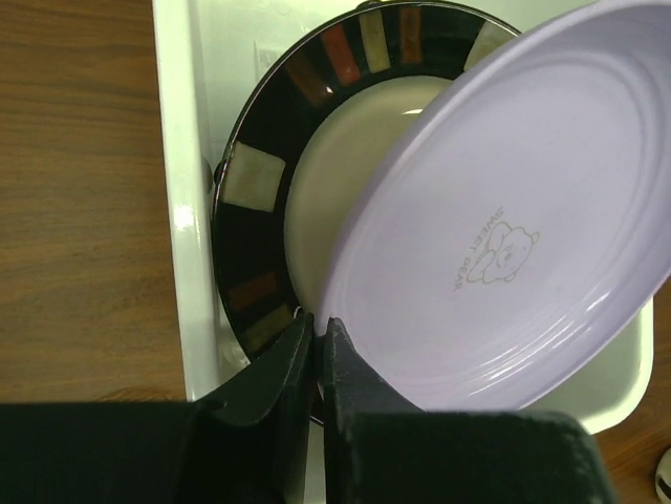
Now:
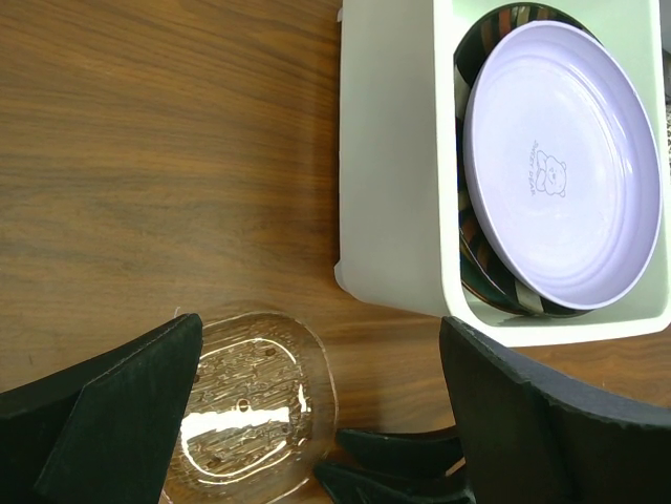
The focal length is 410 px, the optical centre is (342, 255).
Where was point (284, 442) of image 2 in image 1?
out of view
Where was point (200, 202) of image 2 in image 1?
[40, 293]
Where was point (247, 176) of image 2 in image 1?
[98, 251]
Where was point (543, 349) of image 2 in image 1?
hidden
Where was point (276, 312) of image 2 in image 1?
[153, 396]
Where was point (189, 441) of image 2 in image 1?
out of view
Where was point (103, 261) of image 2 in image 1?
out of view
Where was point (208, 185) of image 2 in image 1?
[47, 271]
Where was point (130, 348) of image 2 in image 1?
on the gripper
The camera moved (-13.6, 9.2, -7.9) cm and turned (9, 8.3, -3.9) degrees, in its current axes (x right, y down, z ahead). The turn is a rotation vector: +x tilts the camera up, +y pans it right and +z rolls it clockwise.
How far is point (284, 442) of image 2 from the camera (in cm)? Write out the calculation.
In image 1: out of view, so can't triangulate
Depth ≈ 33.5 cm
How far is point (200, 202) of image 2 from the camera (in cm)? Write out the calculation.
In image 1: (40, 293)
Lens distortion: small
Without the rotation = (40, 293) rotated by (-9, -8.3, 3.9) degrees = (-78, 343)
Disparity in x = -78 - 200 = -278 px
Pixels from centre = -78 - 342 = -420 px
Depth = (focal length * move right - pixels from centre * move ahead) / disparity = (410 * (-13.6) - (-420) * (-7.9)) / (-278) = (-5576 - 3318) / (-278) = -8894 / (-278) = 32.0 cm
